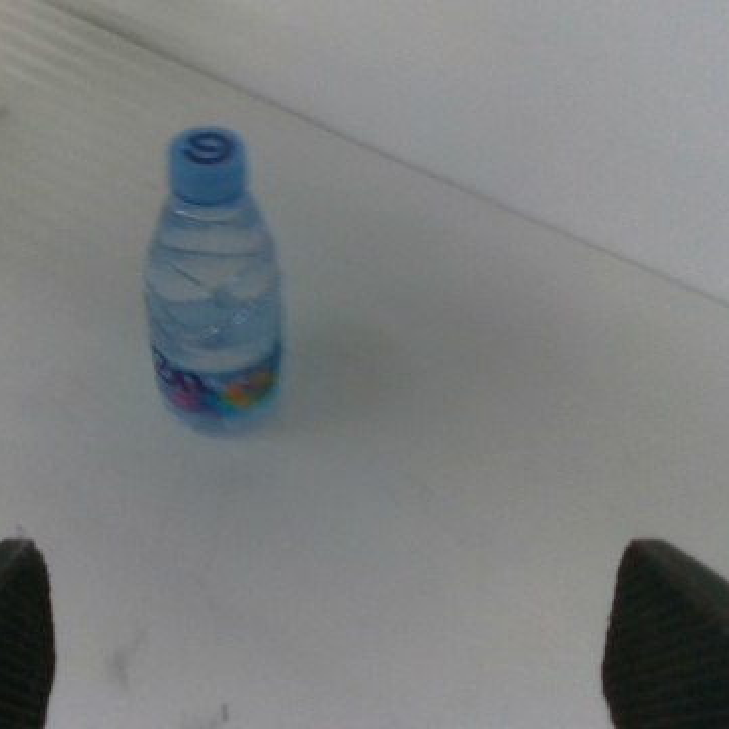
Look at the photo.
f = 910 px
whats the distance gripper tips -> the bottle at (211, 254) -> About 27.1 cm.
